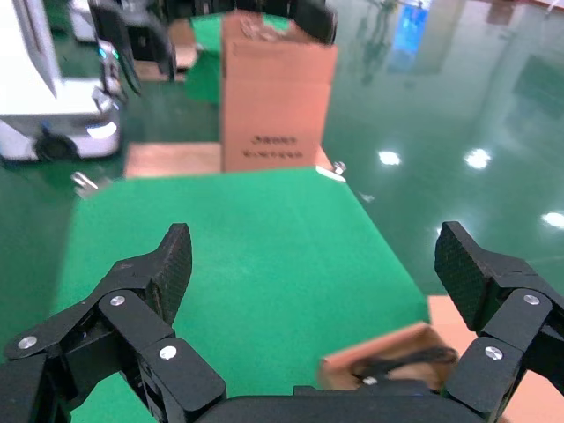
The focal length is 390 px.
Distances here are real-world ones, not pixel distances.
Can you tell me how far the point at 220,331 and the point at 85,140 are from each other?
171.0 cm

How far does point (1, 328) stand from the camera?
120.9 cm

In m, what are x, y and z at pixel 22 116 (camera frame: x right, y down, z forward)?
(-1.202, -0.439, 1.802)

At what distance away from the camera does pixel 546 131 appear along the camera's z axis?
8.568 ft

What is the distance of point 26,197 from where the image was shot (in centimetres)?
170.6

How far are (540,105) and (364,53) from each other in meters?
1.538

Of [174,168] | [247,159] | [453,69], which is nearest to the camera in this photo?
[247,159]

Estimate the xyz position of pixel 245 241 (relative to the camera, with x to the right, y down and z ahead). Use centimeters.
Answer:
(-6.9, 5.6, 72.8)

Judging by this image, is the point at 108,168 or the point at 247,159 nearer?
the point at 247,159

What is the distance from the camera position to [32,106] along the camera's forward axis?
182.8cm

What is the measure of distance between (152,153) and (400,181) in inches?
50.12

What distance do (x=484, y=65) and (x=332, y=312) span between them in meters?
3.888

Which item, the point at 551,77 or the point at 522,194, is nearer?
the point at 522,194

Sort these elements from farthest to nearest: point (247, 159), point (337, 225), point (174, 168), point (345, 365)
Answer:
point (174, 168)
point (247, 159)
point (337, 225)
point (345, 365)

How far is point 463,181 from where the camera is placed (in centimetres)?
201.3

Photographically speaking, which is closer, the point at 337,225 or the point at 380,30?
the point at 337,225

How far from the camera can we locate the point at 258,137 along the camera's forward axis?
1.489 m

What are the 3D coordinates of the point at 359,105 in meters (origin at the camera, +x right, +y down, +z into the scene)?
(0.532, -0.730, 2.639)

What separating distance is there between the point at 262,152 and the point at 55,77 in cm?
116.3

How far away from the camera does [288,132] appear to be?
4.894 ft

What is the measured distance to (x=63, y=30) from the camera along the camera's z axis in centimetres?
307.5

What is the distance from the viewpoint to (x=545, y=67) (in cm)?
374.0

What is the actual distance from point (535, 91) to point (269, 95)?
9.679ft
